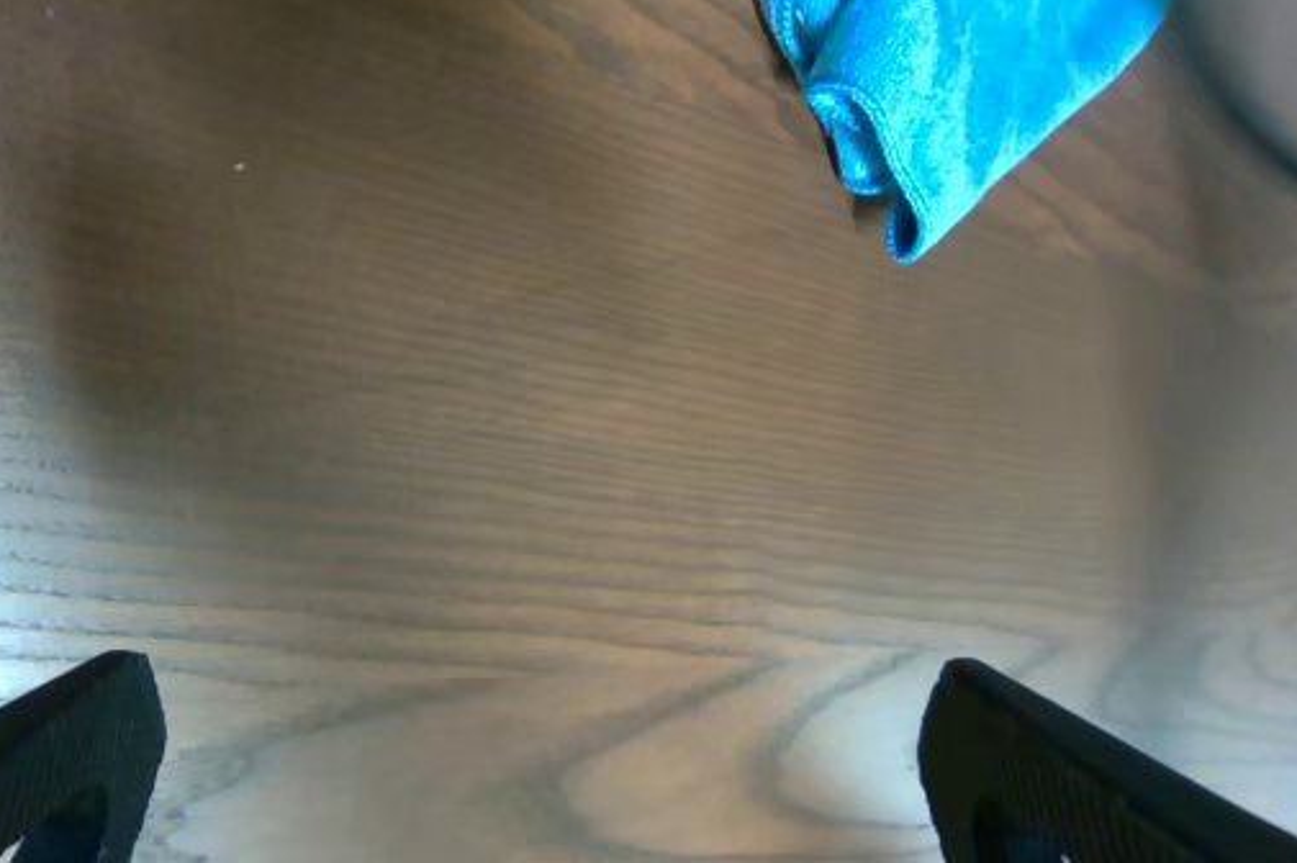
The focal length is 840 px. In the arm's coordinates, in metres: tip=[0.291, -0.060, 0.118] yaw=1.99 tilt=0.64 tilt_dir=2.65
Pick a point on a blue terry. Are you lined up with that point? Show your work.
Blue terry: pixel (956, 39)
Spot straight below the gripper: (259, 502)
Gap right in the picture ≈ 0.237 m
Gap up in the picture ≈ 0.148 m
Picture right, in the arm's axes = (cos(yaw), sin(yaw)) = (cos(1.99), sin(1.99)) = (-0.407, 0.913)
Picture up, in the arm's axes = (-sin(yaw), cos(yaw)) = (-0.913, -0.407)
Move = gap right × picture right + gap up × picture up = 0.237 × (-0.407, 0.913) + 0.148 × (-0.913, -0.407) = (-0.232, 0.156) m
Goal = tip + move = (0.291, -0.060) + (-0.232, 0.156) = (0.059, 0.096) m
Distance to move = √((-0.232)² + 0.156²) = 0.280 m
Lined up (within 0.02 m)? 0.280 ≥ 0.02, so no
